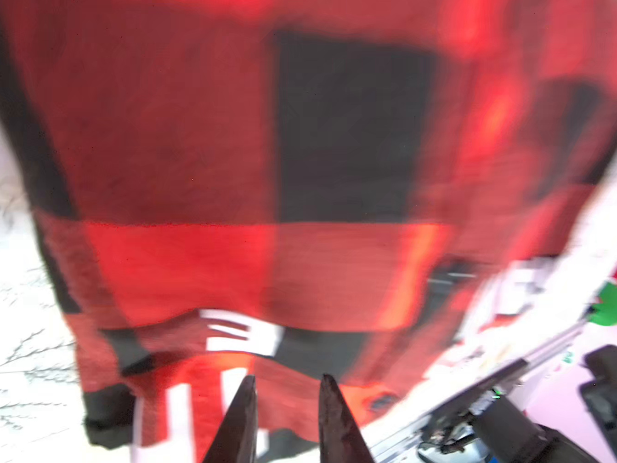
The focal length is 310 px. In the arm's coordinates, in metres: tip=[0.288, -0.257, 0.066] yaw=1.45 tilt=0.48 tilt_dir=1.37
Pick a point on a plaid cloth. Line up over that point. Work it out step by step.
Plaid cloth: pixel (301, 116)
Going straight down, the gripper lands at: (241, 301)
Offset right in the picture ≈ 0.019 m
Offset up in the picture ≈ 0.070 m
Picture right, in the arm's axes = (cos(yaw), sin(yaw)) = (cos(1.45), sin(1.45)) = (0.121, 0.993)
Picture up, in the arm's axes = (-sin(yaw), cos(yaw)) = (-0.993, 0.121)
Move = offset right · picture right + offset up · picture up = 0.019 · (0.121, 0.993) + 0.070 · (-0.993, 0.121) = (-0.067, 0.027) m
Goal = tip + move = (0.288, -0.257) + (-0.067, 0.027) = (0.221, -0.230) m
Length of the move = √((-0.067)² + 0.027²) = 0.072 m
Lined up to begin with (within 0.02 m)? 0.072 ≥ 0.02, so no
